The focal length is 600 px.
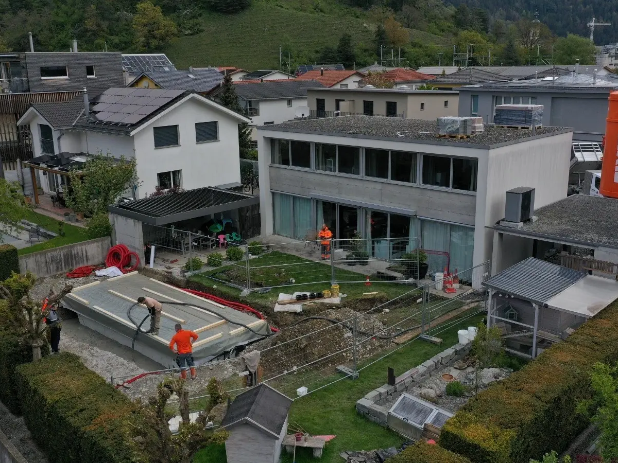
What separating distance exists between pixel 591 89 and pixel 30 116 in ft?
108

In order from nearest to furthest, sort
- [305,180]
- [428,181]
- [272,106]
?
[428,181] → [305,180] → [272,106]

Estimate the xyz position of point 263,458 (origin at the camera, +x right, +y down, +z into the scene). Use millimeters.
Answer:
(-857, 4313, 11452)

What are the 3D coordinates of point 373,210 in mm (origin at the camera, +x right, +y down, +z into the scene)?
(2522, -841, 23705)

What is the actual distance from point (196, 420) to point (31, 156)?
113 feet

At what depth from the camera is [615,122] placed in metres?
23.9

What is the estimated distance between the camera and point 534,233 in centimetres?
1876

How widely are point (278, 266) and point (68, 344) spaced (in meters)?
7.64

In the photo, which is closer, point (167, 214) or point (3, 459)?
point (3, 459)

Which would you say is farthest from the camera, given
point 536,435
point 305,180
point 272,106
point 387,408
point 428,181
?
point 272,106

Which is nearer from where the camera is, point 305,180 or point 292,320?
point 292,320

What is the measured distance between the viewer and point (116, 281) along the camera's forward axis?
22.2 metres

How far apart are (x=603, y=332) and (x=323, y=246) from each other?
1219 cm

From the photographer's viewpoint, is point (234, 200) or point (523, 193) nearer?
point (523, 193)

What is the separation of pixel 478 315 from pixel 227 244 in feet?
39.2

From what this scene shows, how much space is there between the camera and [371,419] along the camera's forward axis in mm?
13525

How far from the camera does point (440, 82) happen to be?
57.4 m

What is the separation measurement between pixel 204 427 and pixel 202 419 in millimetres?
143

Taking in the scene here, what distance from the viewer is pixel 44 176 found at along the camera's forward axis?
37673 millimetres

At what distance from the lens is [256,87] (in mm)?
53902

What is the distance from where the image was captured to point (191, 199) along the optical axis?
2739 cm

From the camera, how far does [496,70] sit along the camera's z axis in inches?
2673

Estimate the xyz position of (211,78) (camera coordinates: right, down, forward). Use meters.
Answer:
(-8.43, -13.18, 51.99)
